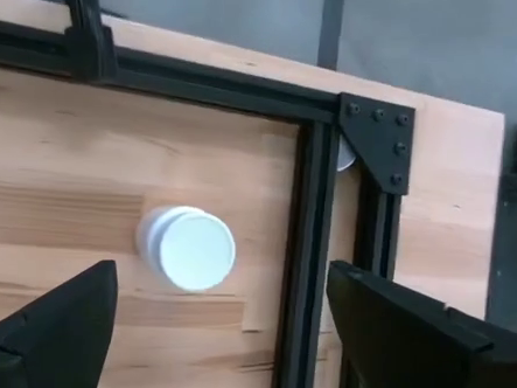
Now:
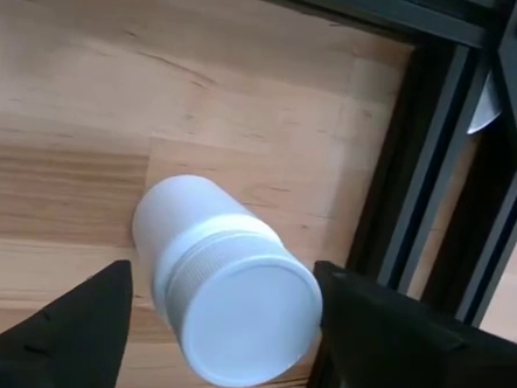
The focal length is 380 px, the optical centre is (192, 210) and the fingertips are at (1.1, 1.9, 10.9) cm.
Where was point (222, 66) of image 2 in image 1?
[184, 142]
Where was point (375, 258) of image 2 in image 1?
[297, 259]
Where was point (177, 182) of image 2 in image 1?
[161, 209]
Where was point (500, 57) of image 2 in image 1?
[342, 127]
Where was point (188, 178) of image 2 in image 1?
[168, 207]
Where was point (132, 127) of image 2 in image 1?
[134, 179]
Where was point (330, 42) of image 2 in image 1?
[245, 126]
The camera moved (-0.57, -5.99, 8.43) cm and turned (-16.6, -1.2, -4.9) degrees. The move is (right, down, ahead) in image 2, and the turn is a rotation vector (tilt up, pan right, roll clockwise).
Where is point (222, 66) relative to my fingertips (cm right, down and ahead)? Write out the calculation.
In image 1: (184, 142)
Lens distortion: small
With the camera's turn undone = (184, 142) rotated by (16.6, 1.2, 4.9) degrees = (203, 19)
Disparity in y = 19 - 66 = -47 px
Pixels from centre = 19 - 210 = -191 px
Depth = (focal length * move down - pixels from centre * move ahead) / disparity = (380 * (-5.99) - (-191) * 8.43) / (-47) = (-2276.2 - (-1610.13)) / (-47) = -666.07 / (-47) = 14.2 cm
Right of the camera = (x - centre x) * depth / focal length = (222 - 192) * 14.2 / 380 = 1.1 cm
Down from the camera = (y - centre y) * depth / focal length = (66 - 210) * 14.2 / 380 = -5.4 cm
Offset = (right, down, depth) - fingertips = (1.1, -5.4, 14.2) - (1.1, 1.9, 10.9) = (0.0, -7.3, 3.3) cm
Between the fingers? no
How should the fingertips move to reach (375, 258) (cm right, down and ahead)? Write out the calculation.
In image 1: (297, 259)
Lens distortion: small
With the camera's turn undone = (297, 259) rotated by (16.6, 1.2, 4.9) degrees = (306, 157)
Disparity in y = 157 - 258 = -101 px
Pixels from centre = 157 - 210 = -53 px
Depth = (focal length * move down - pixels from centre * move ahead) / disparity = (380 * (-5.99) - (-53) * 8.43) / (-101) = (-2276.2 - (-446.79)) / (-101) = -1829.41 / (-101) = 18.1 cm
Right of the camera = (x - centre x) * depth / focal length = (375 - 192) * 18.1 / 380 = 8.7 cm
Down from the camera = (y - centre y) * depth / focal length = (258 - 210) * 18.1 / 380 = 2.3 cm
Offset = (right, down, depth) - fingertips = (8.7, 2.3, 18.1) - (1.1, 1.9, 10.9) = (7.6, 0.4, 7.2) cm
Between the fingers? no
